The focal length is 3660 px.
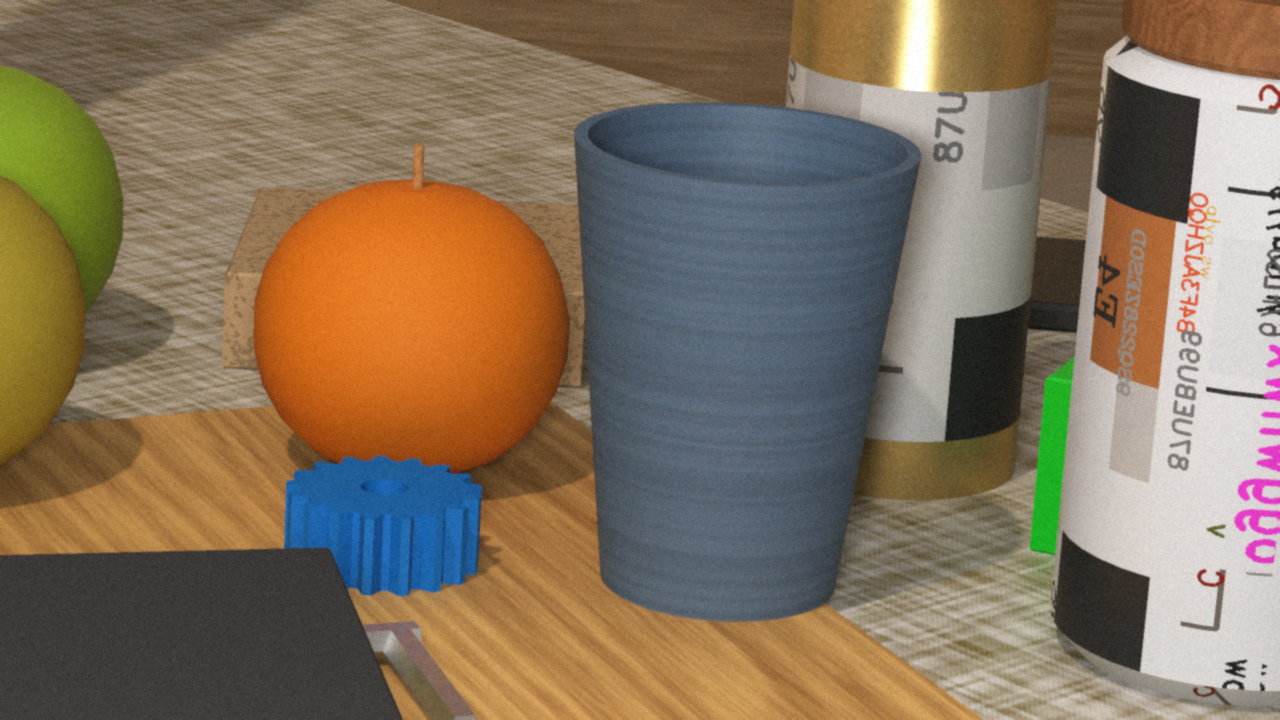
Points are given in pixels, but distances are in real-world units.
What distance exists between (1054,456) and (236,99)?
480mm

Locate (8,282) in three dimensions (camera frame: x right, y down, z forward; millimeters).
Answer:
(-142, -17, 821)

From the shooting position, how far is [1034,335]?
1036 mm

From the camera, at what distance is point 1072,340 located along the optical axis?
3.390 ft

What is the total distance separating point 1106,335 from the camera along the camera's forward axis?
76.8 cm

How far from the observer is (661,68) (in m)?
4.08

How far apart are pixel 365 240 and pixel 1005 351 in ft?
0.53

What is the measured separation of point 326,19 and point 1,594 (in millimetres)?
762

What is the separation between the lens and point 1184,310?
750 mm

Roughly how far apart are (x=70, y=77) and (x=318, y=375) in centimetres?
45.7

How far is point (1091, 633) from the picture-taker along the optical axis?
782mm

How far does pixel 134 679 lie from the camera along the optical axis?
2.017 ft

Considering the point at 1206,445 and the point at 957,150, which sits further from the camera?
the point at 957,150

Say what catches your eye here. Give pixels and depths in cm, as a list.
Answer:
- gear (387, 522): 80.0 cm

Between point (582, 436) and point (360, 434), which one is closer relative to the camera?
point (360, 434)

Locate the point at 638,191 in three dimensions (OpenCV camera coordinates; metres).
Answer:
(0.000, -0.035, 0.768)

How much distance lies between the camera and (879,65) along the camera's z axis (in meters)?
0.86

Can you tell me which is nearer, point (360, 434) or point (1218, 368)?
point (1218, 368)
